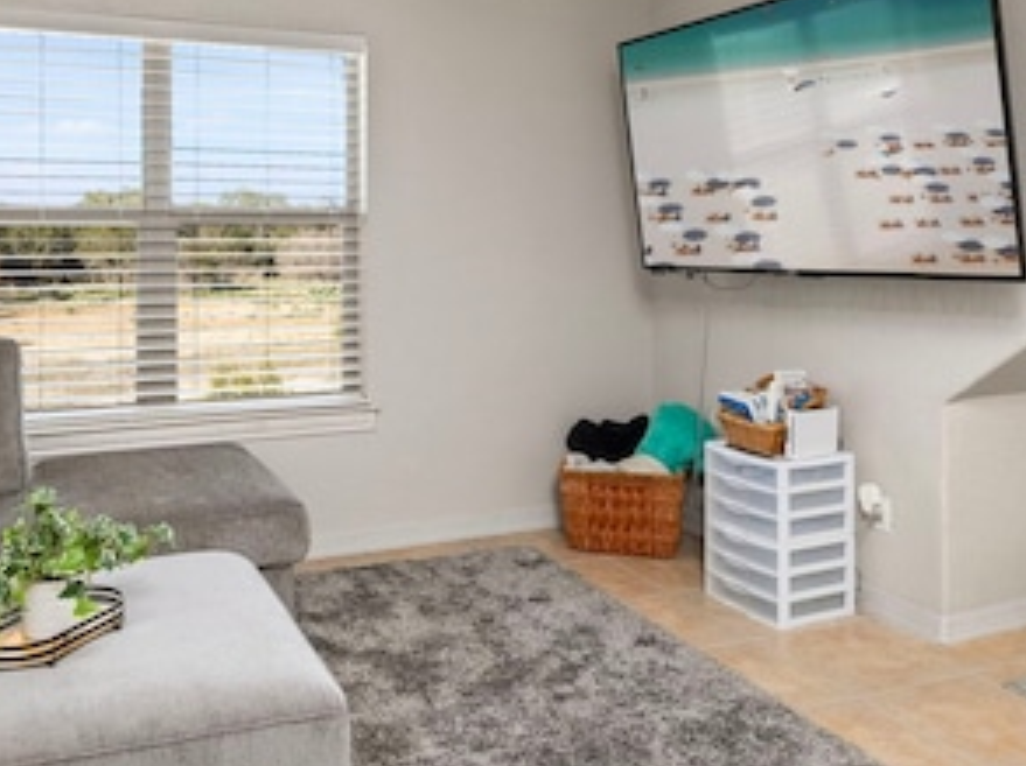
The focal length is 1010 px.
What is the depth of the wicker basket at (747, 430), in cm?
339.8
